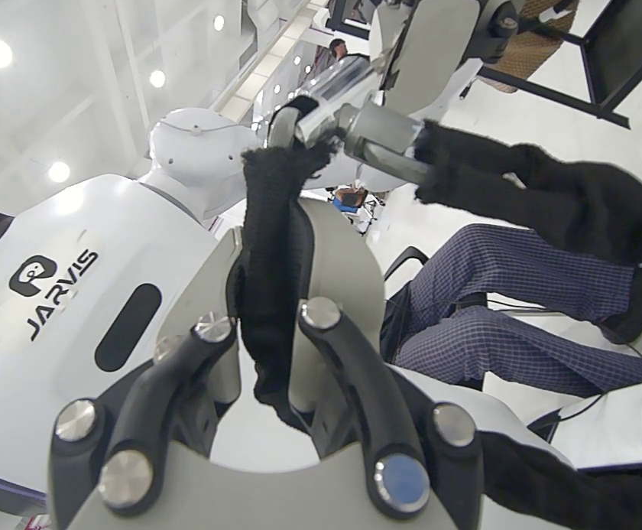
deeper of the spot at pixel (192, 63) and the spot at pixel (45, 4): the spot at pixel (192, 63)
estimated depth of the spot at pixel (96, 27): 12 feet
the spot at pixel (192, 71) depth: 18 feet
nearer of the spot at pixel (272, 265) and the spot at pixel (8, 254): the spot at pixel (272, 265)
